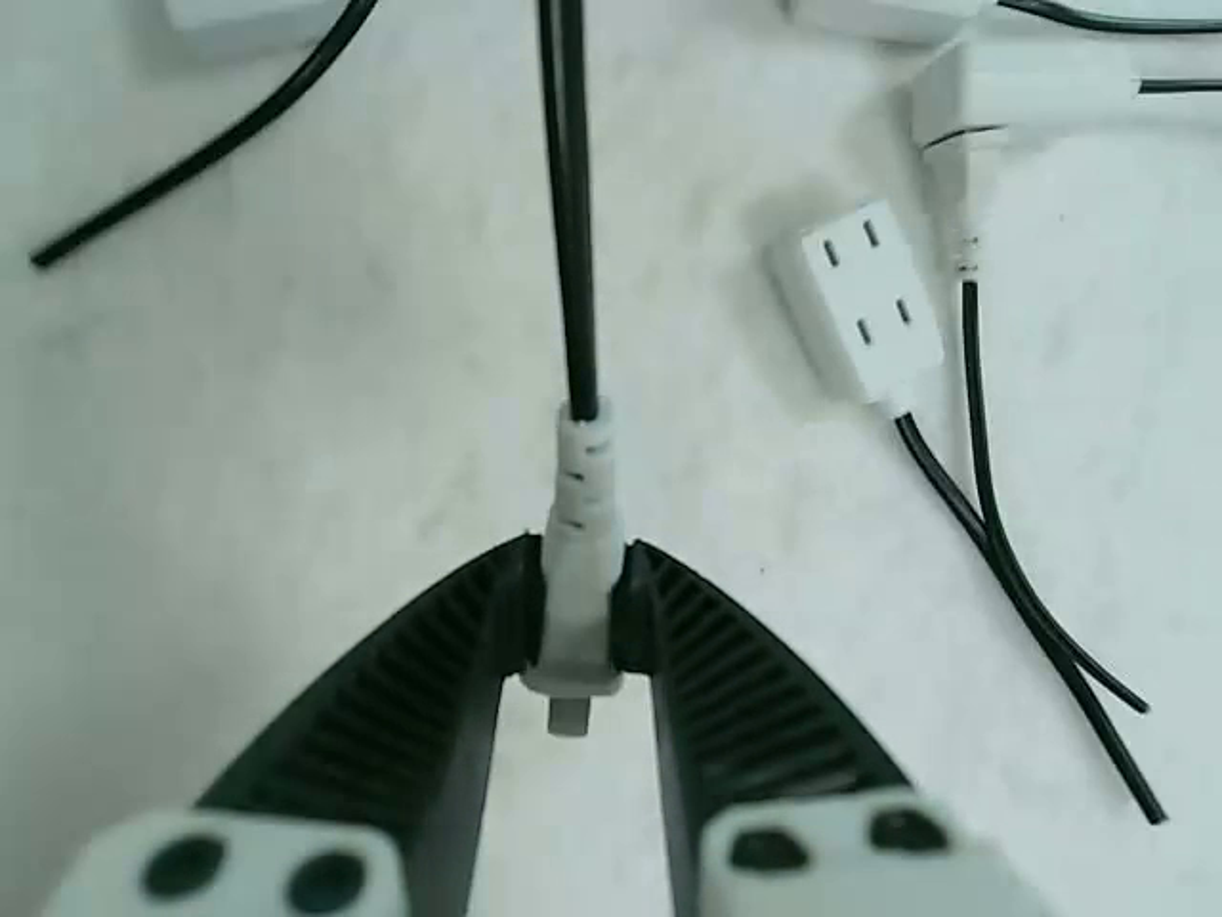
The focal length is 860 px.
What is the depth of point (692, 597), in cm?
12.2
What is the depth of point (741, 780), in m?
0.087
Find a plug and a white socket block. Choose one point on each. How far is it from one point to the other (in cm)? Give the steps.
Plug: pixel (850, 285), depth ≈ 21.7 cm
White socket block: pixel (239, 27), depth ≈ 21.9 cm
Gap in the image plane ≈ 16.8 cm
Depth gap = 21.9 - 21.7 = 0.2 cm
Straight-line distance = sqrt(gap in the image plane^2 + depth gap^2) = sqrt(16.8^2 + 0.2^2) = 16.8 cm
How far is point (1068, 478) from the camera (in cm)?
24.2
